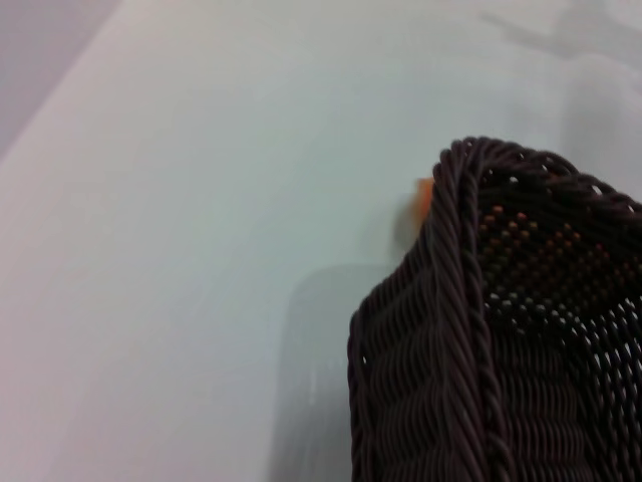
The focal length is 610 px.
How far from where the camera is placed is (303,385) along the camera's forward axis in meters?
0.345

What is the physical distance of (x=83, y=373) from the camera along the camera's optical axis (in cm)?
32.6

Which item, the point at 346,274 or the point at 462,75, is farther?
the point at 462,75

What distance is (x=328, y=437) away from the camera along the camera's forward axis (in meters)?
0.335

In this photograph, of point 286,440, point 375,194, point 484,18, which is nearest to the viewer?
point 286,440

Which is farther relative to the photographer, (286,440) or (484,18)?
(484,18)

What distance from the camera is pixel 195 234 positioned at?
0.376 m

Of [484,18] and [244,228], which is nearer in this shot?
[244,228]

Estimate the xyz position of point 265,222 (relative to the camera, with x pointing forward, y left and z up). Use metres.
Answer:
(0.390, 0.031, 0.014)

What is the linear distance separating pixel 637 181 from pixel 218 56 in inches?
13.00

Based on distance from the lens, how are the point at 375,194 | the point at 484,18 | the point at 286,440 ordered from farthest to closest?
the point at 484,18 → the point at 375,194 → the point at 286,440

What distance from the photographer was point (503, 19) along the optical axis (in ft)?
1.746

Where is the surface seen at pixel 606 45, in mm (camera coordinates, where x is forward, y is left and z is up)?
(541, -256, 174)

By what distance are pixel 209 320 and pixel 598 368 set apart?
0.726 ft

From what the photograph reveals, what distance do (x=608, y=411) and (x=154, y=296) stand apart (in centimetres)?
26.1

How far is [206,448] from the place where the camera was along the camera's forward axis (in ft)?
1.047

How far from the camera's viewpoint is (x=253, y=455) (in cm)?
32.2

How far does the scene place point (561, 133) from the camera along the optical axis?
0.480m

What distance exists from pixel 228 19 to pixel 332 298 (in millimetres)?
239

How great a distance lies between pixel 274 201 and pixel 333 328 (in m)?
0.094

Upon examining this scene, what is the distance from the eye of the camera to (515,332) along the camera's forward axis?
0.353 metres

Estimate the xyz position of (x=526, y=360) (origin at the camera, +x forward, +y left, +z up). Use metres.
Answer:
(0.348, -0.120, -0.066)

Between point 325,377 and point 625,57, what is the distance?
0.403 m
